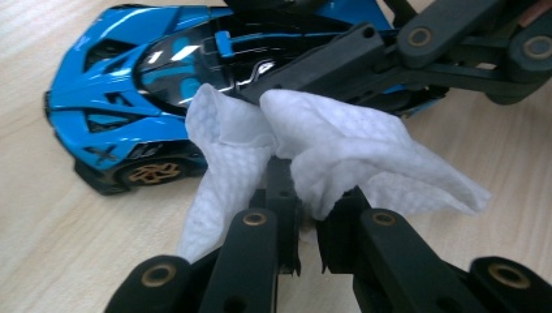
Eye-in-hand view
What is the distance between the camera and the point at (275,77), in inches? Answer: Roughly 2.8 in
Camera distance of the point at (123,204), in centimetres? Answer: Roughly 10.3 cm
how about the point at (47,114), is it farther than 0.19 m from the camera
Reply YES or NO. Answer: NO
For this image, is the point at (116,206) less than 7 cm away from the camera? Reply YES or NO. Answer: NO
